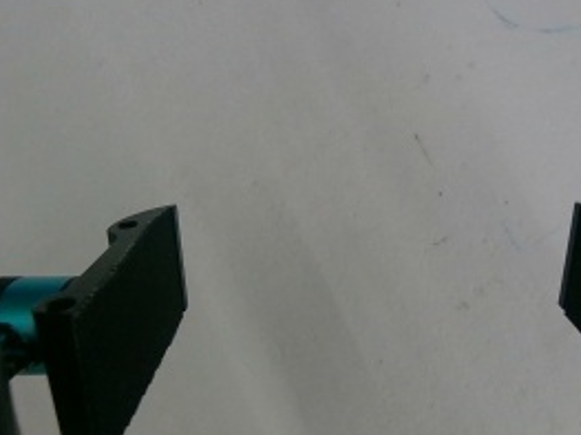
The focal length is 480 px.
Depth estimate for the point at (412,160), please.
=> The distance between the lens and the point at (412,160) is 19.6 centimeters.
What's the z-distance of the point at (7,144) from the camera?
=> The point at (7,144) is at a depth of 19.3 centimeters.
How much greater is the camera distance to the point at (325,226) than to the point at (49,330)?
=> The distance from the camera to the point at (325,226) exceeds that to the point at (49,330) by 12.9 centimeters.
